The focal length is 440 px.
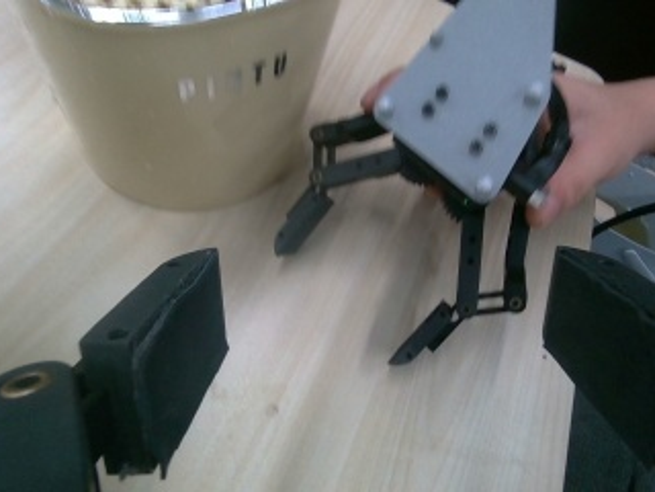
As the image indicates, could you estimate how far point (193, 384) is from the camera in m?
0.083

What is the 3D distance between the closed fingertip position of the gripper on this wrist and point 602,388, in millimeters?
53

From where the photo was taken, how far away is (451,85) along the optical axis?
0.150 metres

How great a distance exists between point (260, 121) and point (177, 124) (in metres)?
0.041

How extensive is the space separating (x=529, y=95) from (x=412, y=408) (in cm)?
16.0

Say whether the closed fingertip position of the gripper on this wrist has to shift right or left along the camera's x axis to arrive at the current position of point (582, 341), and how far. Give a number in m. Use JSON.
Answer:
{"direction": "right", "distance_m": 0.036}

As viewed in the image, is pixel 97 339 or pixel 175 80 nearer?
pixel 97 339

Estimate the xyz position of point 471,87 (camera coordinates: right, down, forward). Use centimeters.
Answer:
(4.9, -5.4, 14.8)

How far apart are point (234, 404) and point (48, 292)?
10.9cm

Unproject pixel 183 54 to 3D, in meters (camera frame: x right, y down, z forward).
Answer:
(-0.052, -0.069, 0.161)

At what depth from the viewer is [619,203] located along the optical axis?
2.890ft

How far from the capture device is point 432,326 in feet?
0.700

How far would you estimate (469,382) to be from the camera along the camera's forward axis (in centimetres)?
23.9

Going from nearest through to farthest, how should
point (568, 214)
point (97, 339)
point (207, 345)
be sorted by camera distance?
point (97, 339) < point (207, 345) < point (568, 214)

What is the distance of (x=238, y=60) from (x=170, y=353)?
5.38 inches

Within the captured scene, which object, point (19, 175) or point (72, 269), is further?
point (19, 175)

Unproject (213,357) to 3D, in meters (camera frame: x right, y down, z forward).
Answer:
(-0.024, 0.023, 0.093)

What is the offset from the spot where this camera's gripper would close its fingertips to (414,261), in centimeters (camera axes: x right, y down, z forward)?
(4.0, 0.3, 15.8)

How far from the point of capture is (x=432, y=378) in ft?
0.776

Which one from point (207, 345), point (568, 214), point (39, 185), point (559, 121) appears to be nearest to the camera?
point (207, 345)

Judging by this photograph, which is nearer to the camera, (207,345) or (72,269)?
(207,345)

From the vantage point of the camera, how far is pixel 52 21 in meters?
0.149

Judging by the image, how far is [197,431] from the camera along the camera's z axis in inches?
8.09

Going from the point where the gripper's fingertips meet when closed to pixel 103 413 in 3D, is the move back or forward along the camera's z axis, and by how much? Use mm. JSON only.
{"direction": "back", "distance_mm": 48}

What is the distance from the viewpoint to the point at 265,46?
0.584 ft

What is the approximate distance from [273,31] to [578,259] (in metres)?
0.142

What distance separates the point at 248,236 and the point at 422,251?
107mm
